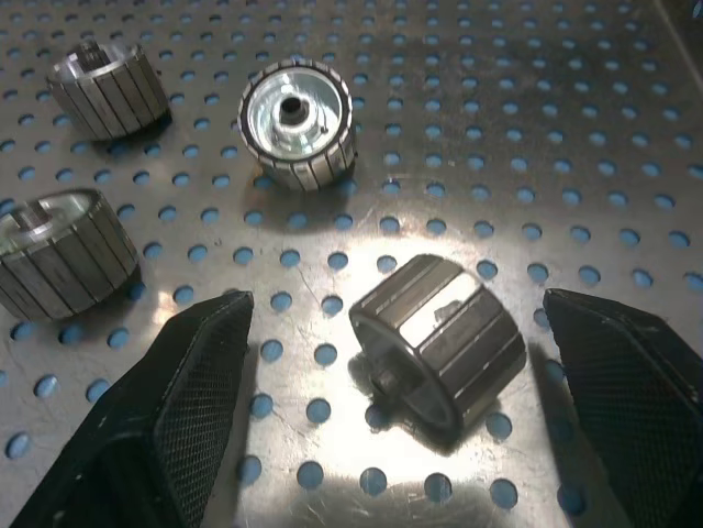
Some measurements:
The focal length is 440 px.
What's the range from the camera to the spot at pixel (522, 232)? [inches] Close to 5.2 inches.
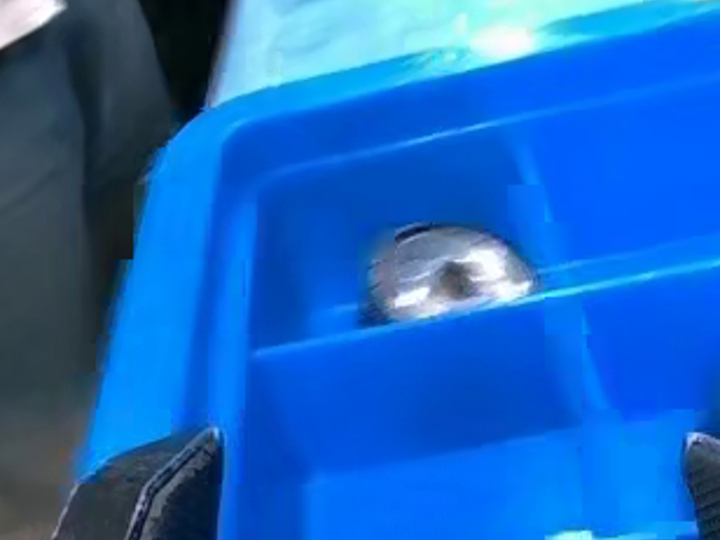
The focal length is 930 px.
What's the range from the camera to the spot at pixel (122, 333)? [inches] Close to 5.9 inches.
